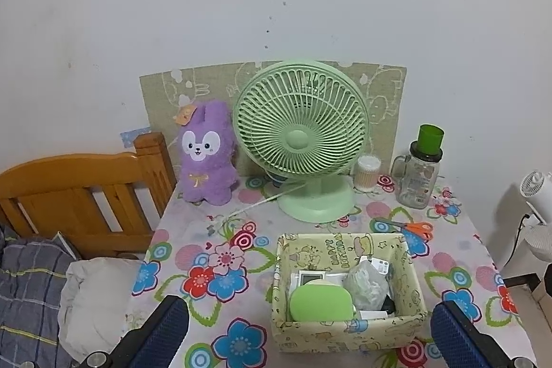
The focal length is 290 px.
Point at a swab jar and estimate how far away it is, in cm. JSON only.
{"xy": [367, 172], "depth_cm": 64.7}
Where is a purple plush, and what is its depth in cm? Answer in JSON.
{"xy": [207, 153], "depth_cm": 57.9}
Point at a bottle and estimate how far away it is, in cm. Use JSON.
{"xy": [421, 172], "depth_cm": 57.8}
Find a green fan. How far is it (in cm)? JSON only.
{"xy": [302, 134], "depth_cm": 42.5}
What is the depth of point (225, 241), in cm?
56.3
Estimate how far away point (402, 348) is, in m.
0.399
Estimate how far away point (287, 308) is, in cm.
40.5
